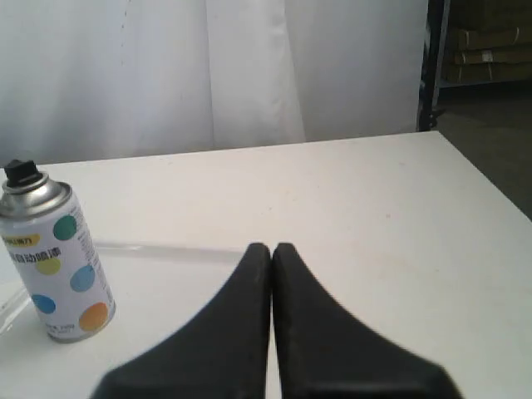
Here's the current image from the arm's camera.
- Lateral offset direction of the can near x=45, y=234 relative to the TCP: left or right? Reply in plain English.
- Left, no doubt.
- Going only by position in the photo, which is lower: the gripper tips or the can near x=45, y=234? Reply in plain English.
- In the photo, the gripper tips appear lower than the can near x=45, y=234.
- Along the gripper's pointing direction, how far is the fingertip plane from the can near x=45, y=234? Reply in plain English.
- 7.1 inches.
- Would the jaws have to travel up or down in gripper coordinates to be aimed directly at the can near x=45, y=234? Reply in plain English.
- Move down.
